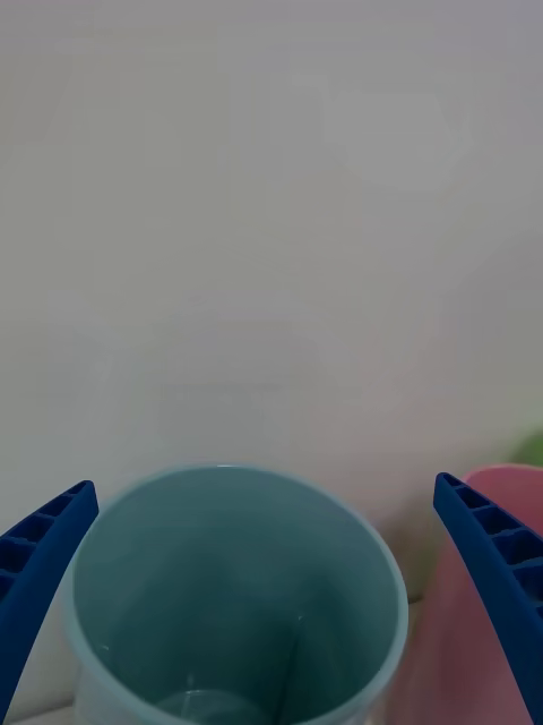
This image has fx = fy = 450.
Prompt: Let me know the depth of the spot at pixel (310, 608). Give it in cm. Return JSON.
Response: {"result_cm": 29.8}

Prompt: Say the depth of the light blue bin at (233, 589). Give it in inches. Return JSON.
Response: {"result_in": 12.6}

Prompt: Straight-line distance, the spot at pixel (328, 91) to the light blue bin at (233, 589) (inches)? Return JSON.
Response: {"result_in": 13.1}

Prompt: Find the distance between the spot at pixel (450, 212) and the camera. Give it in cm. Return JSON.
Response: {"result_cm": 31.3}

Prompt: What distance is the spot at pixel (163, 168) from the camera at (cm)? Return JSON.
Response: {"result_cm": 23.5}

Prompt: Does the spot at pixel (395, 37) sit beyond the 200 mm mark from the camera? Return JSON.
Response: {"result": true}

